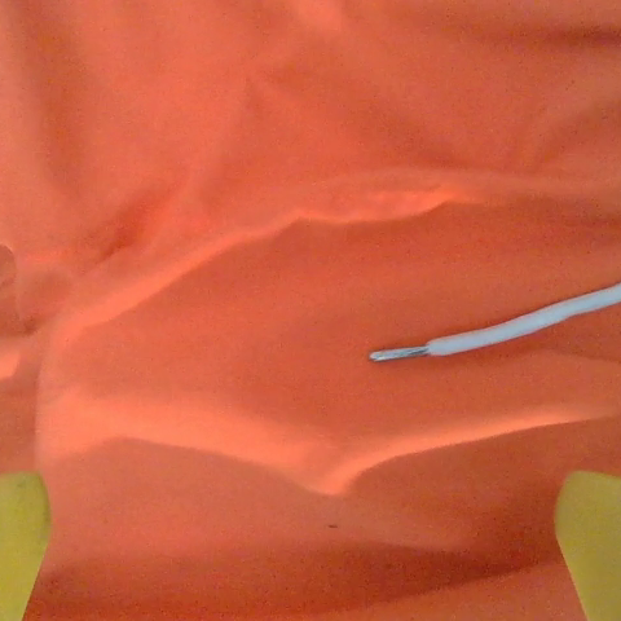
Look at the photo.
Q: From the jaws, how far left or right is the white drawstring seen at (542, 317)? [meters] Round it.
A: right by 0.08 meters
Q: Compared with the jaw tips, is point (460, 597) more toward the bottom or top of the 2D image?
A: bottom
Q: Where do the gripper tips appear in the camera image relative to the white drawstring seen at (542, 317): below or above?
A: below
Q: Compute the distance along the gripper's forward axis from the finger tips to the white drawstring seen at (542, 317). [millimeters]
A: 78 millimeters
